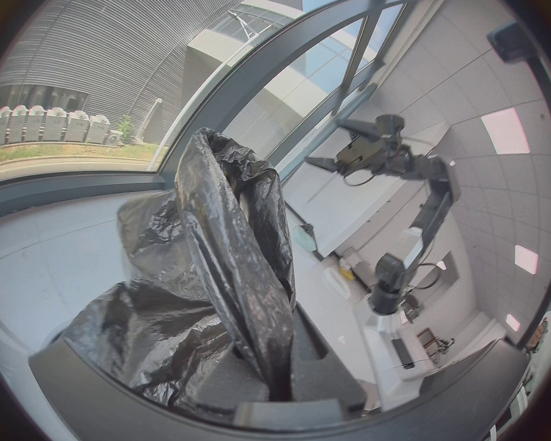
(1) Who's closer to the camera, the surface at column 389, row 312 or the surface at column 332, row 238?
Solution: The surface at column 389, row 312 is closest.
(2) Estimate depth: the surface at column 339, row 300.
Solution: I'd say 1.53 m.
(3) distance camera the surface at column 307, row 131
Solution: Maybe 1.82 m.
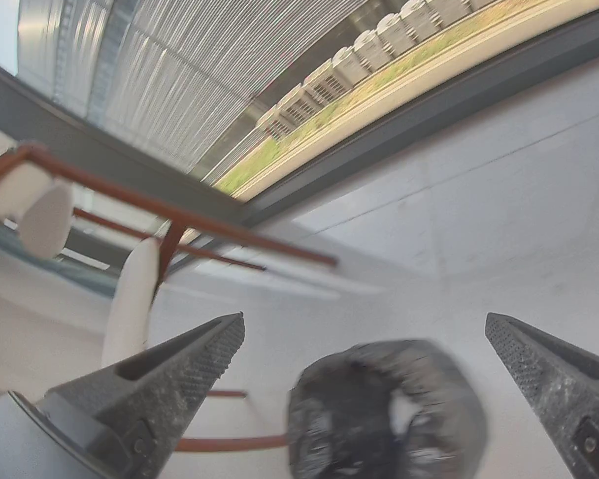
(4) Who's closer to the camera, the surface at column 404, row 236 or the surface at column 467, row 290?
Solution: The surface at column 467, row 290 is closest.
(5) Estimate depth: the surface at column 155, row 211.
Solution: I'd say 0.39 m.
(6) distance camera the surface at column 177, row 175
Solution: Maybe 0.92 m.
